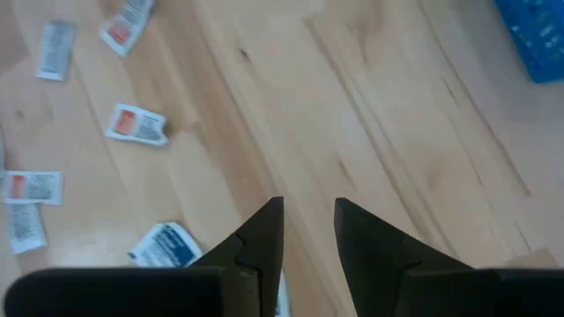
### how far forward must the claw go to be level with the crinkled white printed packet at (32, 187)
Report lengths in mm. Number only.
141

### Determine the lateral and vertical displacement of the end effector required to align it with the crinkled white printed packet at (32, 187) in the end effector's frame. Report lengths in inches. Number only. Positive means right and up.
-9.6, -2.4

